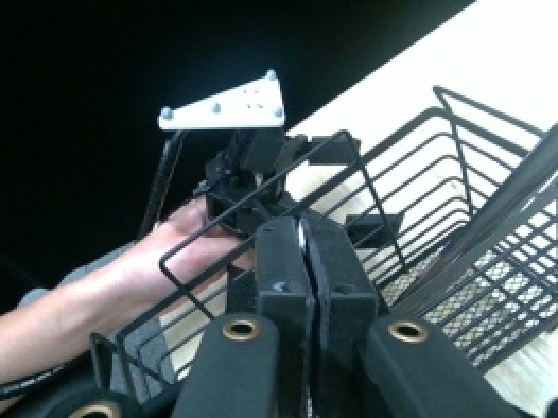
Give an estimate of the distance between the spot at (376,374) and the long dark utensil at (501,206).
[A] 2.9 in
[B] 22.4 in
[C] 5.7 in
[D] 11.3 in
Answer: C
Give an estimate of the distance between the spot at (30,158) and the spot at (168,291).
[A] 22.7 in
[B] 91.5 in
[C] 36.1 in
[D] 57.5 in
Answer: C
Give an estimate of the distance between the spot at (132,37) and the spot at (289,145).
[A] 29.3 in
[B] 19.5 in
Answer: A
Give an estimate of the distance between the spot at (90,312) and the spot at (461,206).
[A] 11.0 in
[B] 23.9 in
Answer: A
